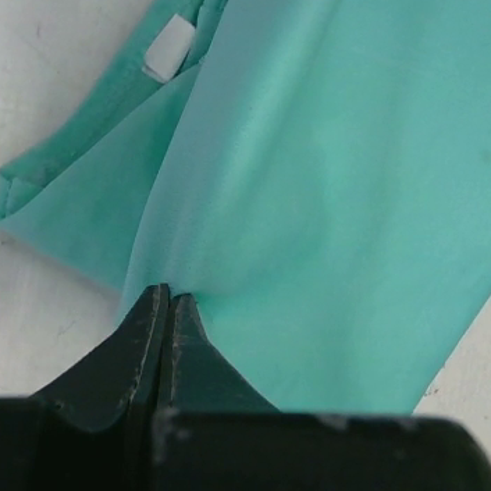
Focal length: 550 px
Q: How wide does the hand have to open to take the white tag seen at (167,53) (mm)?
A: 16 mm
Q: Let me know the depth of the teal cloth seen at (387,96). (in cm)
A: 25.3 cm
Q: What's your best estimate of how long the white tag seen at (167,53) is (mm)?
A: 29 mm
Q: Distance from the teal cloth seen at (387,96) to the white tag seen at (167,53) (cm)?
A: 10.3 cm
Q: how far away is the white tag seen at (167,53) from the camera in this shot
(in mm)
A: 241 mm
